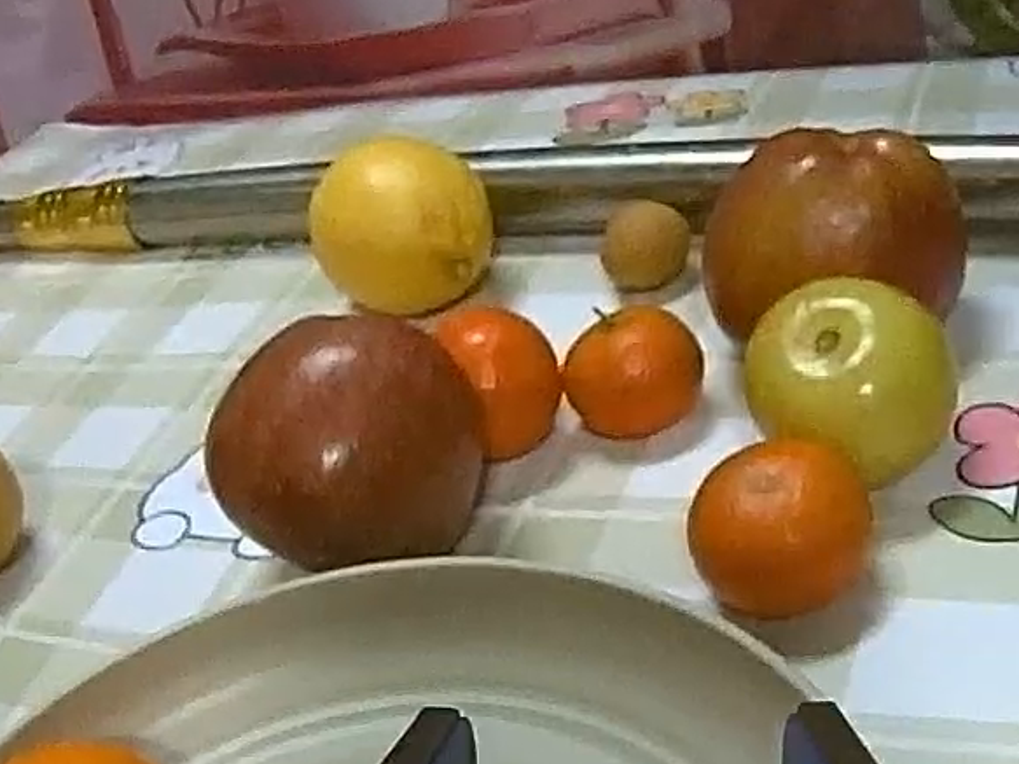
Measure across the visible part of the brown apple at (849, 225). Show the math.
True size ≈ 6.5 cm
Opposite edges: (703, 243), (961, 212)
Size in the image = √((961 − 703)² + (243 − 212)²) = 260 px
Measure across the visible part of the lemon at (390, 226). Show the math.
True size ≈ 5.7 cm
Opposite edges: (308, 226), (492, 226)
Size in the image = 492 − 308 = 184 px
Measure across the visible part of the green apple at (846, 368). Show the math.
True size ≈ 4.7 cm
Opposite edges: (760, 323), (950, 423)
Size in the image = √((950 − 760)² + (423 − 323)²) = 215 px
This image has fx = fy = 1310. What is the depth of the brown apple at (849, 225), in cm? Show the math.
Distance = focal length × true size / size in the image = 1310 × 6.5 / 260 = 32.8 cm
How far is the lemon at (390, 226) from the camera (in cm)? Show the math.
Distance = focal length × true size / size in the image = 1310 × 5.7 / 184 = 40.6 cm
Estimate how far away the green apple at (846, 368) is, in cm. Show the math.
Distance = focal length × true size / size in the image = 1310 × 4.7 / 215 = 28.6 cm
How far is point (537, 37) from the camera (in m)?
0.753
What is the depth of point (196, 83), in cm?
81.7
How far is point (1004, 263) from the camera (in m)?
0.363
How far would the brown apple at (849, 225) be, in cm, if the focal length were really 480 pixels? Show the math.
Distance = focal length × true size / size in the image = 480 × 6.5 / 260 = 12.0 cm
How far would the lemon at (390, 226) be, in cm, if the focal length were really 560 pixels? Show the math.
Distance = focal length × true size / size in the image = 560 × 5.7 / 184 = 17.3 cm
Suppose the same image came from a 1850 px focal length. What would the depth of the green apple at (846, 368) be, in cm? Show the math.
Distance = focal length × true size / size in the image = 1850 × 4.7 / 215 = 40.4 cm
